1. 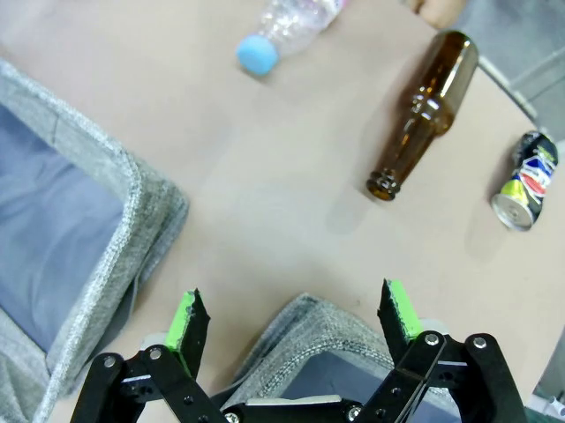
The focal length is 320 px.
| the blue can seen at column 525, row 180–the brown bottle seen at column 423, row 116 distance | 12.7 cm. |
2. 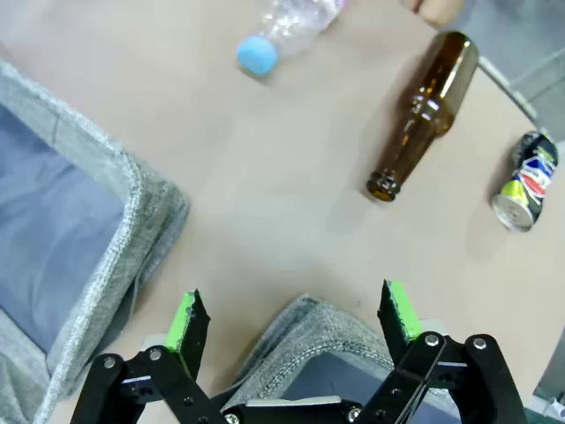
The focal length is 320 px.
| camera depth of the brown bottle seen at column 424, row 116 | 23.6 cm. |
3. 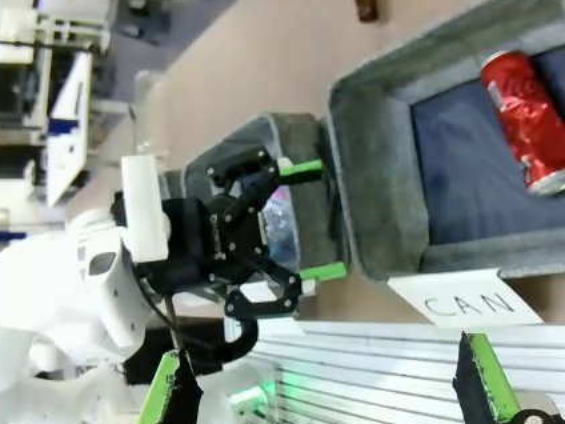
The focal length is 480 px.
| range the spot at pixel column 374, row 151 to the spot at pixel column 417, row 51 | 13.6 cm. |
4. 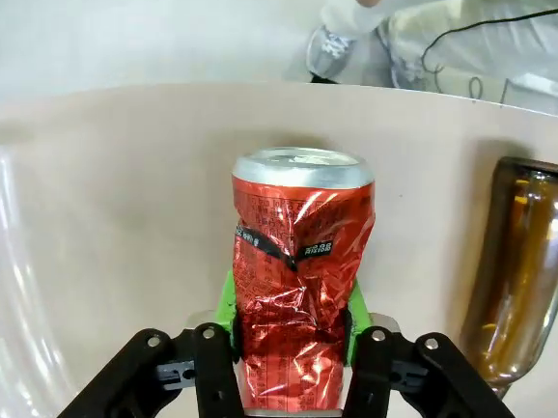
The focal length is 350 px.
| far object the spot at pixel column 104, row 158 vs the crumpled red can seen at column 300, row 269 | The spot at pixel column 104, row 158. |
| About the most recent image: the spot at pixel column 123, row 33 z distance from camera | 80.0 cm. |
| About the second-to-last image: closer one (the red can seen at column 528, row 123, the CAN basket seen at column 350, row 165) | The red can. |
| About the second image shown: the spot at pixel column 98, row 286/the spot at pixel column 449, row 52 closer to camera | The spot at pixel column 98, row 286. |
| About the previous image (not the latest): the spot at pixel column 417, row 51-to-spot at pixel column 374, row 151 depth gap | 10.2 cm. |
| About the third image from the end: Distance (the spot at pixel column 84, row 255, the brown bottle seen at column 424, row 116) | 30.0 cm. |
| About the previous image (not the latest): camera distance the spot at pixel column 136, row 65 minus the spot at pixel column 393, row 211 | 355.4 cm. |
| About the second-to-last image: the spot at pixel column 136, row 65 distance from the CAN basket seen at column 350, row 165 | 403.0 cm. |
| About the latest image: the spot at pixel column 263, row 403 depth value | 12.3 cm. |
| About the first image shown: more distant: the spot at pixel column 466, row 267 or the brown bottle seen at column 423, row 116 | The spot at pixel column 466, row 267. |
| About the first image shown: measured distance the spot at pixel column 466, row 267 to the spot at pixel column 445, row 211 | 6.0 cm. |
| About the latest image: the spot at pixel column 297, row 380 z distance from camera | 12.1 cm. |
